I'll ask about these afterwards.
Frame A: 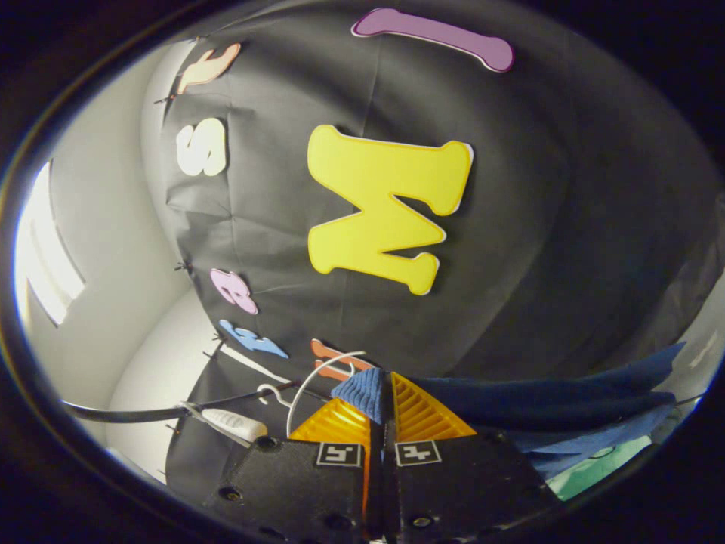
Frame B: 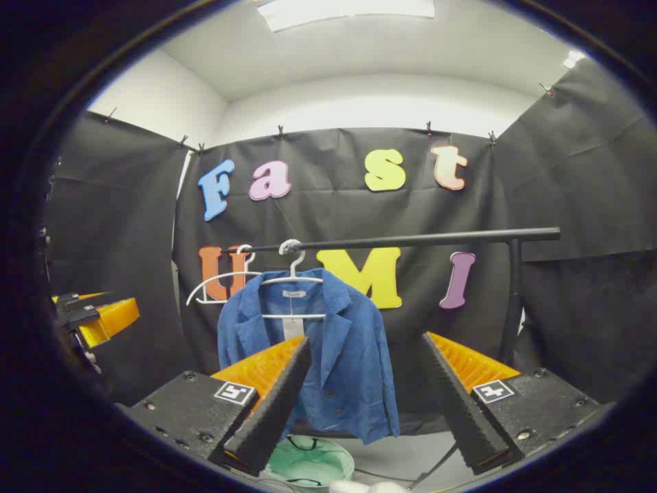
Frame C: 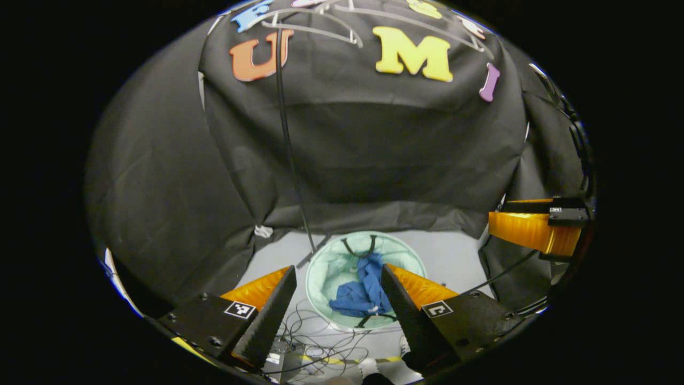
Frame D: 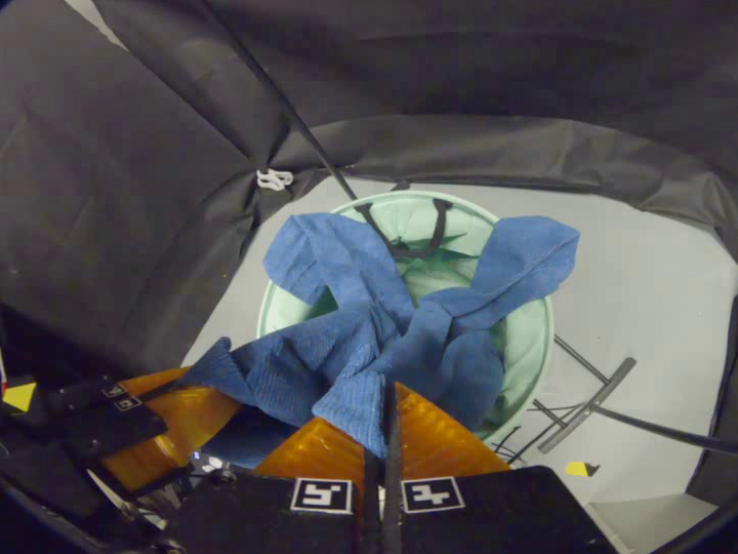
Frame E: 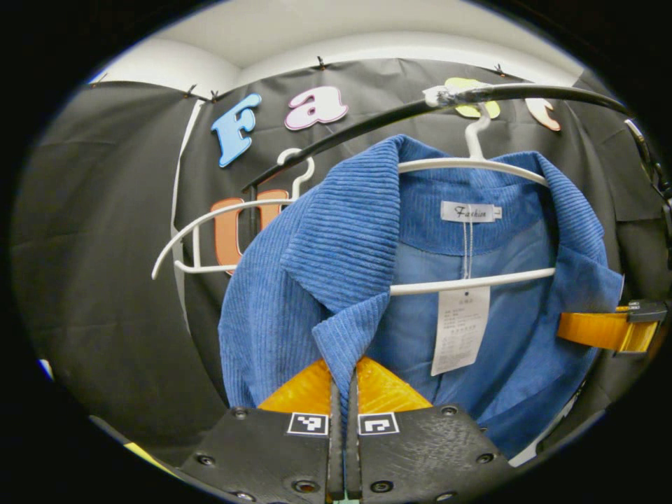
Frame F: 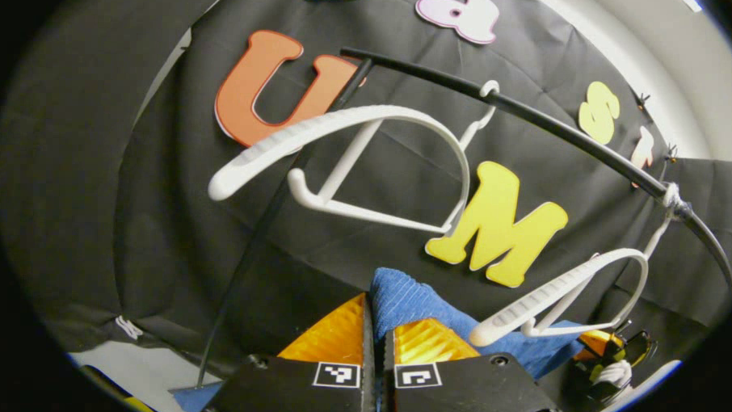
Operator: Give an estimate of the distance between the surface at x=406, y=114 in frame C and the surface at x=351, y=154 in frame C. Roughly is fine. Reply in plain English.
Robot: Straight-line distance, the surface at x=406, y=114 in frame C to the surface at x=351, y=154 in frame C: 32 cm.
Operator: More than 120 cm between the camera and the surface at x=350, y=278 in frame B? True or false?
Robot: False.
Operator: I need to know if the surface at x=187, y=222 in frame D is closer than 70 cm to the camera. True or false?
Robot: False.
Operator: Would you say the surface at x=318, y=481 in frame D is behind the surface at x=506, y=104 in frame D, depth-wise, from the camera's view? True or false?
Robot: False.
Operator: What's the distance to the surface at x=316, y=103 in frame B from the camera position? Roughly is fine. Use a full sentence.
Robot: The surface at x=316, y=103 in frame B sits 122 cm from the camera.
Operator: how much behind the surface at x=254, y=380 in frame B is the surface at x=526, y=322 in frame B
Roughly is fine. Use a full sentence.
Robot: Along the optical axis, the surface at x=526, y=322 in frame B is offset behind the surface at x=254, y=380 in frame B by 57 cm.
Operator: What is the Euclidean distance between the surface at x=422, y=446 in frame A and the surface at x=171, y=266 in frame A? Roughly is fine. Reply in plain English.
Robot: Straight-line distance, the surface at x=422, y=446 in frame A to the surface at x=171, y=266 in frame A: 240 cm.
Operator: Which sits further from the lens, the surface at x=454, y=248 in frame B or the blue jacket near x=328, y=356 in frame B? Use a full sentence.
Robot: Of the blue jacket near x=328, y=356 in frame B and the surface at x=454, y=248 in frame B, the more distant from the viewpoint is the surface at x=454, y=248 in frame B.
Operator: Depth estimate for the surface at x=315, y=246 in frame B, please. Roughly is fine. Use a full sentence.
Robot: The camera's distance to the surface at x=315, y=246 in frame B comes out to 42 cm.
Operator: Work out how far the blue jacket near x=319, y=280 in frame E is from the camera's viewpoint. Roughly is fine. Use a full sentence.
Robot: The camera sees the blue jacket near x=319, y=280 in frame E at a depth of 11 cm.
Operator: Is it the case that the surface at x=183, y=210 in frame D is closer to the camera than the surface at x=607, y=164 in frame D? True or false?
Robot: False.
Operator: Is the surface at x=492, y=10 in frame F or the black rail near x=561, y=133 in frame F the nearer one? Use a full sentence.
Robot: Depth-wise, of the surface at x=492, y=10 in frame F and the black rail near x=561, y=133 in frame F, the nearer is the black rail near x=561, y=133 in frame F.
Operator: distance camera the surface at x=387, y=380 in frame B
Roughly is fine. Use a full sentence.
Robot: The camera is separated from the surface at x=387, y=380 in frame B by 42 cm.
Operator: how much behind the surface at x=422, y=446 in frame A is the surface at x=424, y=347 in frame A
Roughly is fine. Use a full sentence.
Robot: Seen from the camera, the surface at x=424, y=347 in frame A lies further off than the surface at x=422, y=446 in frame A by about 53 cm.
